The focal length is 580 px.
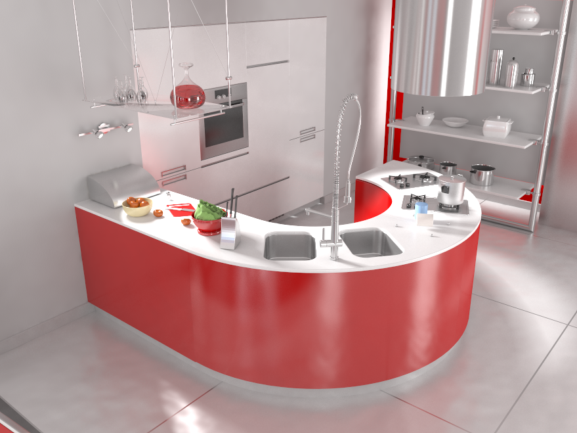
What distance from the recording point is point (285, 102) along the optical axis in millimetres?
5685

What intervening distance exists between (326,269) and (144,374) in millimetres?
1459

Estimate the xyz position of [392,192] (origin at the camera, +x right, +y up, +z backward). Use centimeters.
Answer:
(78, 18, -433)

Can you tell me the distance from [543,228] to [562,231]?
0.59 feet

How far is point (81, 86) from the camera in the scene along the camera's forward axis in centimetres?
396

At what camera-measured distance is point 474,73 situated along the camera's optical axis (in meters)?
3.75

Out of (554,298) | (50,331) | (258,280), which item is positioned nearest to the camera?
(258,280)

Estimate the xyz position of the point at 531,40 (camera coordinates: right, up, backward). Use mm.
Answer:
(2372, 1718, -5627)

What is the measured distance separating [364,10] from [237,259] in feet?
13.5

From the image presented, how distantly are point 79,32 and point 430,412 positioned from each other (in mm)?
3271

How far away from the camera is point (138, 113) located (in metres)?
4.38

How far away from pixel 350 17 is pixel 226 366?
4143 mm

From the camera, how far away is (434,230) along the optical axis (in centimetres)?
366

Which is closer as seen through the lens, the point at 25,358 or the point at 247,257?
the point at 247,257

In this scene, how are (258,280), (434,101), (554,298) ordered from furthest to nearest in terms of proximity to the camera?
(434,101)
(554,298)
(258,280)

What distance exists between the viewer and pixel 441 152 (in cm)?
659

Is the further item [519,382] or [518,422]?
[519,382]

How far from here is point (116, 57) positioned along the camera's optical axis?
4.12m

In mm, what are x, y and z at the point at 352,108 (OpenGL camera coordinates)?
(728, 1232, -6624)

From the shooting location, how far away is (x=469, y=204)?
161 inches

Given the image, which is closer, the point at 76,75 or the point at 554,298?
the point at 76,75

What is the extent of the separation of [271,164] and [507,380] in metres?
3.00

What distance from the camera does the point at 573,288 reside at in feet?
15.6
